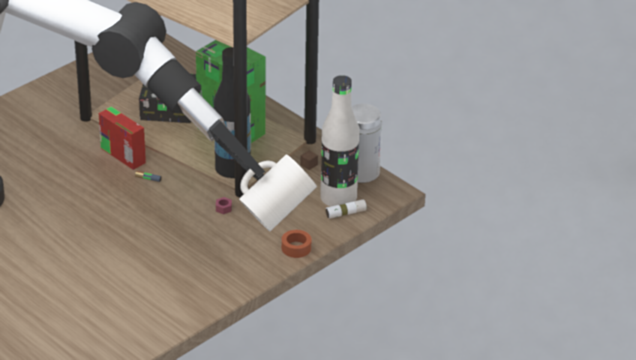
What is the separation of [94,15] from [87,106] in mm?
456

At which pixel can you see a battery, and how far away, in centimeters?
[148,176], 303.9 centimeters

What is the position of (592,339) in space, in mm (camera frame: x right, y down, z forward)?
(604, 351, 4042)

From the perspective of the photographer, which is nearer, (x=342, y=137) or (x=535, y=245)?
(x=342, y=137)

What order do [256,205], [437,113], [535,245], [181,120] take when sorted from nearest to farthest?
[256,205] < [181,120] < [535,245] < [437,113]

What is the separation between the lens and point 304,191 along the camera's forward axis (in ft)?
8.848

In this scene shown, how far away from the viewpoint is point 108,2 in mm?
5104

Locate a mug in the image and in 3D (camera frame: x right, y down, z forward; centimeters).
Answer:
[276, 191], at (-6.1, 1.7, 268.2)

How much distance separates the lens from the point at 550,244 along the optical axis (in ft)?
14.105

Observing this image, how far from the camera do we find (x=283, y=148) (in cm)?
311.4

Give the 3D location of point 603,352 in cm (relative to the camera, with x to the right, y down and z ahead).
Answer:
(62.3, 37.8, 400.8)

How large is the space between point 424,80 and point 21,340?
7.457 feet

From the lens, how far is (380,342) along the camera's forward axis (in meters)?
4.022

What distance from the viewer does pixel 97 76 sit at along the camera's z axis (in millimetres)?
3282

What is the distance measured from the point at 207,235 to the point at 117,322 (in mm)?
245

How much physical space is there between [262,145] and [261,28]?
292mm

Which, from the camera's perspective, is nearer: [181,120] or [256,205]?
[256,205]

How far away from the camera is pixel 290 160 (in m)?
2.694

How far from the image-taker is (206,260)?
2.884m
